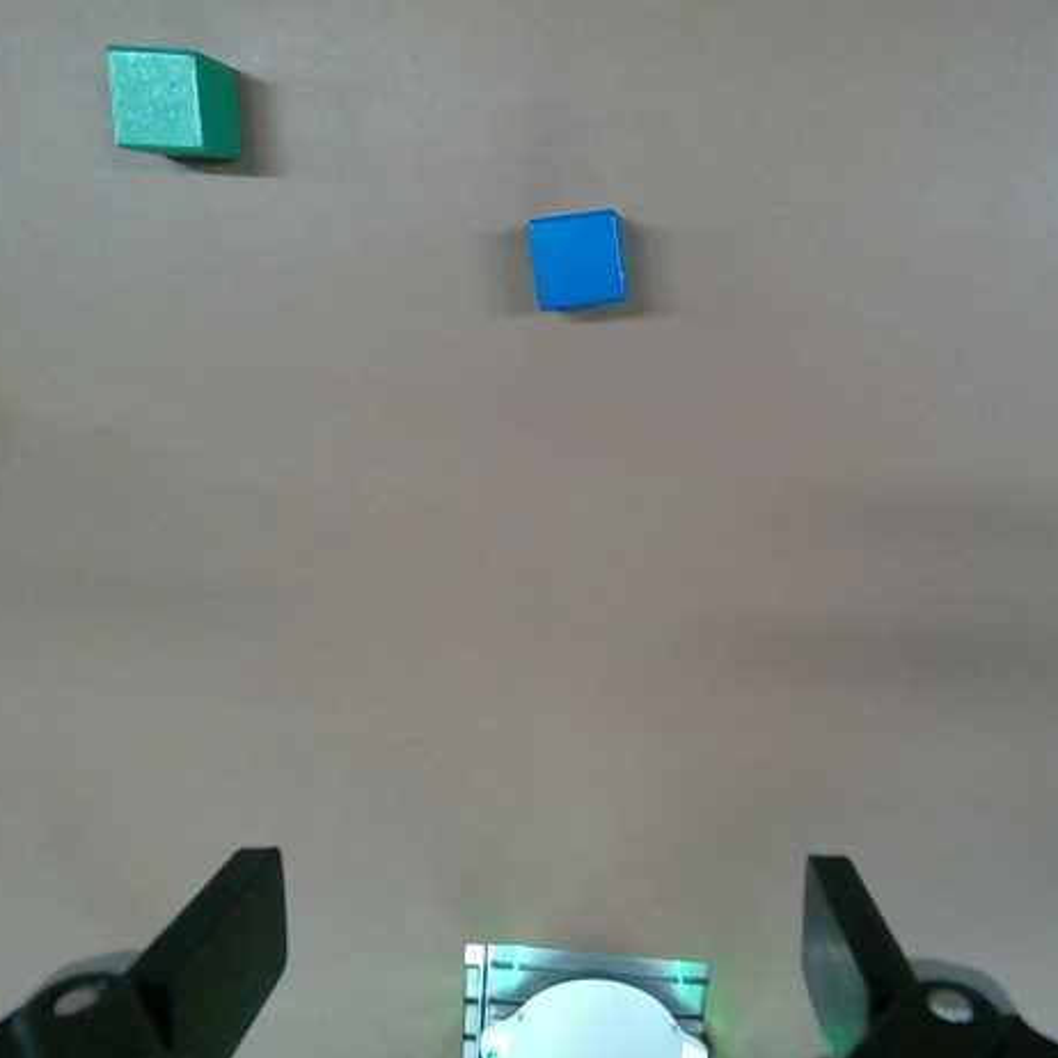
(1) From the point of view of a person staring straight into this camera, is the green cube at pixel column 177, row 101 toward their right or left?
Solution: right
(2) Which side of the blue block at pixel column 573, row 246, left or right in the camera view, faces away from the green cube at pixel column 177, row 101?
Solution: right
